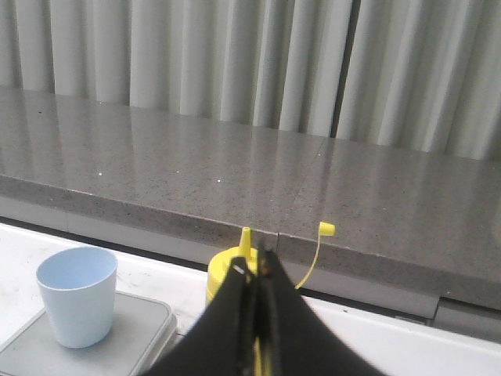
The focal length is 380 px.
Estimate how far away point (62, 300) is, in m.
0.360
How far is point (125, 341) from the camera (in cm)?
41.4
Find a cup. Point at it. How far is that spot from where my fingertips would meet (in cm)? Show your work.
Where the fingertips would meet: at (258, 284), depth ≈ 11.7 cm
Cup: at (77, 278), depth ≈ 41.2 cm
Ahead = object depth - fingertip depth = 41.2 - 11.7 = 29.5 cm
Right of the fingertips ≈ -18.4 cm
Down from the fingertips ≈ 7.4 cm
Distance = √(ahead² + right² + down²) = √(29.5² + (-18.4)² + 7.4²) = 35.5 cm
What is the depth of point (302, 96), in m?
1.131
